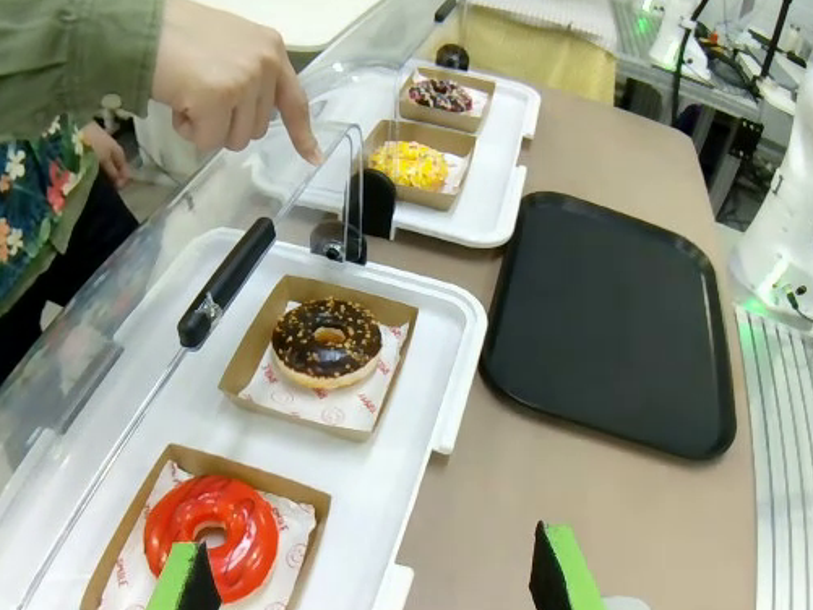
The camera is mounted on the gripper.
Is the black tray near <607, 341> to the right of the cardboard holder near <292, 289> or to the left of it, in the image?
right
Is the 4 centimeters finger gap too small to fit the crumb-topped chocolate donut near <325, 344>? Write 1 for yes and 0 for no.
1
Compared to the crumb-topped chocolate donut near <325, 344>, does the black tray near <607, 341> lie to the left or the right in this wrist-camera image?
right
Image-space vertical direction needed to move the red donut near <203, 503> onto the crumb-topped chocolate donut near <325, 344>: up or down?
up
To bring the crumb-topped chocolate donut near <325, 344> to the red donut near <203, 503>, is the motion to the right or to the left in the image?
left
The red donut near <203, 503> stays where it is. Does the black tray near <607, 341> need to move up or down in the image to get there?
down
